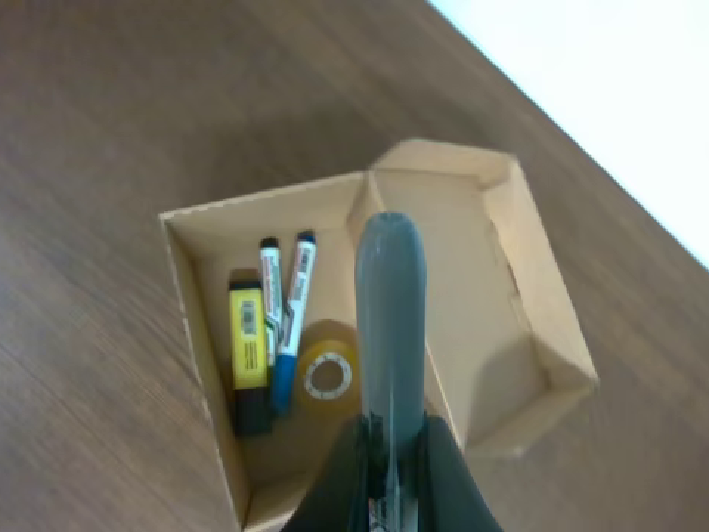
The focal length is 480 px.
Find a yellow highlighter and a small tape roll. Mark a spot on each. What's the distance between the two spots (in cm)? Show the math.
Yellow highlighter: pixel (247, 315), depth ~ 36.6 cm
Small tape roll: pixel (330, 356), depth ~ 37.3 cm
Difference in the image plane ~ 7.0 cm
Depth difference = 37.3 - 36.6 = 0.7 cm
Distance = sqrt(difference in the image plane**2 + depth difference**2) = sqrt(7.0**2 + 0.7**2) = 7.0 cm
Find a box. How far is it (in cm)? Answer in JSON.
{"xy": [510, 368], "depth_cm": 36.0}
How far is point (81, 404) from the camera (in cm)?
34.1
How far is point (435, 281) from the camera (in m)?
0.334
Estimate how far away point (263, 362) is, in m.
0.358
